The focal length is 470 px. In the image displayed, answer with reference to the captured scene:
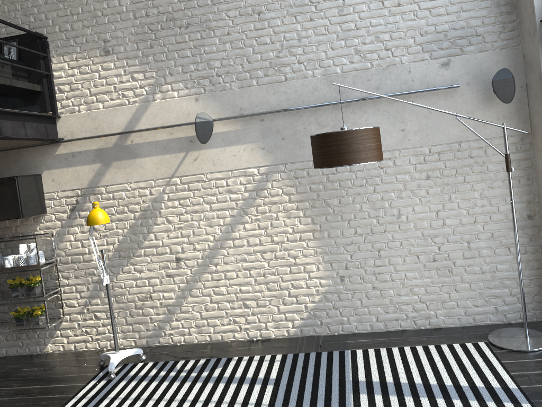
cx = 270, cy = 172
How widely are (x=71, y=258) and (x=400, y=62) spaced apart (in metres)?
3.89

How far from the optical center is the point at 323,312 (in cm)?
460

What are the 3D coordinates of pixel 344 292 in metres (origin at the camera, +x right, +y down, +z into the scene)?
(0.71, 1.16, 4.55)

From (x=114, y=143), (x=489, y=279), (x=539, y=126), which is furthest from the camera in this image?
(x=114, y=143)

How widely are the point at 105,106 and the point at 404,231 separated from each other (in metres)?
3.24

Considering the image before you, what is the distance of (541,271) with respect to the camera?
14.1ft

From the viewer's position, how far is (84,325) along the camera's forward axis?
4.98 metres

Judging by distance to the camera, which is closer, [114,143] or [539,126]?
[539,126]

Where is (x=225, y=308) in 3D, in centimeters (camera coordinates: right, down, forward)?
(-46, 137, 474)

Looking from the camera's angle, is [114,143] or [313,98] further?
[114,143]

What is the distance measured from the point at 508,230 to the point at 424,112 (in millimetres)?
1336

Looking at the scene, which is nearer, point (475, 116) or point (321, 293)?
point (475, 116)

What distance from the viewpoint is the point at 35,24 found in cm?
489

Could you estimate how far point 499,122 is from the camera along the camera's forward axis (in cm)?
427

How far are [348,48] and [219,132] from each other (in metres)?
1.49

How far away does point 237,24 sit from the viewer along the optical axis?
15.0 ft

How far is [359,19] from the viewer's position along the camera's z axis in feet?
14.5

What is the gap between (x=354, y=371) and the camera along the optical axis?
12.3 feet

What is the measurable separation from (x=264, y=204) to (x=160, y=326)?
1.68 meters

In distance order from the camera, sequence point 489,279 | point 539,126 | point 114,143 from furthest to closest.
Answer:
point 114,143 > point 489,279 > point 539,126

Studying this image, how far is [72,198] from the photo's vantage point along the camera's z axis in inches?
194

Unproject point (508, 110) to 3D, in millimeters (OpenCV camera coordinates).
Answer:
(2161, -567, 4254)

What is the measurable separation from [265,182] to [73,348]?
2.76 metres
